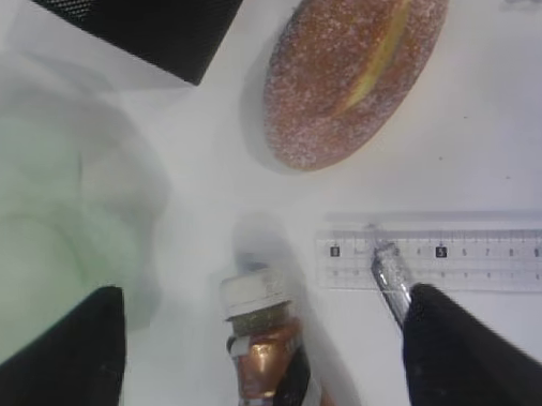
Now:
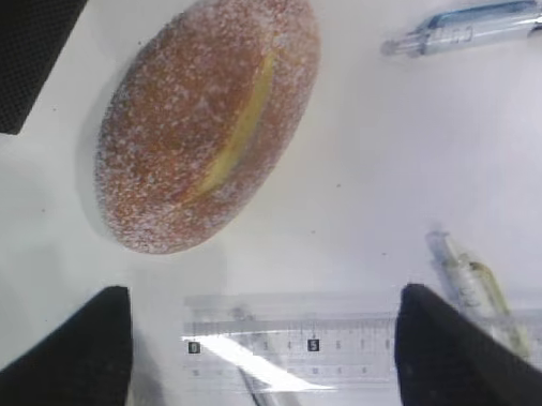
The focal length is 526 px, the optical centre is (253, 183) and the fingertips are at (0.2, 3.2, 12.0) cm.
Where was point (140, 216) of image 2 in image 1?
[298, 129]
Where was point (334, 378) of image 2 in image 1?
[460, 281]
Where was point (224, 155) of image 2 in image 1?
[367, 76]
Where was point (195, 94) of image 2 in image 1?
[345, 25]
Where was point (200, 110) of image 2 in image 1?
[349, 37]
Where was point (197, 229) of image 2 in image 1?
[342, 139]
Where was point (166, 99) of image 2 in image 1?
[323, 30]
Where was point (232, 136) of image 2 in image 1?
[374, 60]
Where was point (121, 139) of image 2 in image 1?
[287, 65]
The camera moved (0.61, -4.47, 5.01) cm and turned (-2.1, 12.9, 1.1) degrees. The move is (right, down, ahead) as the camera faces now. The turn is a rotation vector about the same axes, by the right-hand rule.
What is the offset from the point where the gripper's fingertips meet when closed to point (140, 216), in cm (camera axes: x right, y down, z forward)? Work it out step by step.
Same point in image 1: (298, 129)
Lens distortion: small
Without the rotation = (298, 129) rotated by (2.1, -12.9, -1.1) degrees = (178, 109)
Shift in y = 109 - 216 = -107 px
Pixels from centre = 109 - 183 = -74 px
Depth = (focal length · move down - pixels from centre · move ahead) / shift = (526 · (-4.47) - (-74) · 5.01) / (-107) = (-2351.22 - (-370.74)) / (-107) = -1980.48 / (-107) = 18.5 cm
Right of the camera = (x - centre x) · depth / focal length = (140 - 253) · 18.5 / 526 = -4.0 cm
Down from the camera = (y - centre y) · depth / focal length = (216 - 183) · 18.5 / 526 = 1.2 cm
Offset = (right, down, depth) - fingertips = (-4.0, 1.2, 18.5) - (0.2, 3.2, 12.0) = (-4.2, -2.0, 6.5) cm
Is that point where the fingertips would close? no
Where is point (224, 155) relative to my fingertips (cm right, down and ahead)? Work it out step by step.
Same point in image 1: (367, 76)
Lens distortion: small
Without the rotation = (367, 76) rotated by (2.1, -12.9, -1.1) degrees = (245, 57)
Shift in y = 57 - 155 = -98 px
Pixels from centre = 57 - 183 = -126 px
Depth = (focal length · move down - pixels from centre · move ahead) / shift = (526 · (-4.47) - (-126) · 5.01) / (-98) = (-2351.22 - (-631.26)) / (-98) = -1719.96 / (-98) = 17.6 cm
Right of the camera = (x - centre x) · depth / focal length = (224 - 253) · 17.6 / 526 = -1.0 cm
Down from the camera = (y - centre y) · depth / focal length = (155 - 183) · 17.6 / 526 = -0.9 cm
Offset = (right, down, depth) - fingertips = (-1.0, -0.9, 17.6) - (0.2, 3.2, 12.0) = (-1.2, -4.1, 5.6) cm
Is that point where the fingertips would close? no
